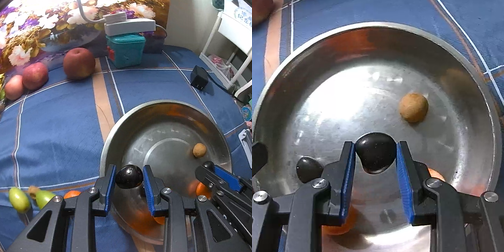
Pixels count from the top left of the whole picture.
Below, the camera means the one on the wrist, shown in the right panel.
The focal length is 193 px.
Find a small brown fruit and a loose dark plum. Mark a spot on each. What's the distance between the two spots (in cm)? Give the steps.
Small brown fruit: pixel (413, 107), depth ≈ 15.6 cm
Loose dark plum: pixel (309, 168), depth ≈ 15.7 cm
Gap in the image plane ≈ 10.5 cm
Depth gap = 15.7 − 15.6 = 0.1 cm
Straight-line distance = √(gap in the image plane² + depth gap²) = √(10.5² + 0.1²) = 10.5 cm
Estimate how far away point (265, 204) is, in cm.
6.1
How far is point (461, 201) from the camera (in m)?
0.068
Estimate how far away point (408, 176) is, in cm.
8.4
